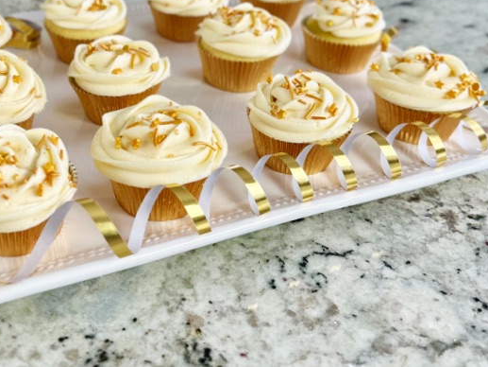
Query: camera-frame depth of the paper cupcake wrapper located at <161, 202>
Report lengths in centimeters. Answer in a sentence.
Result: Measured from the camera, the paper cupcake wrapper located at <161, 202> is 59.1 centimetres away.
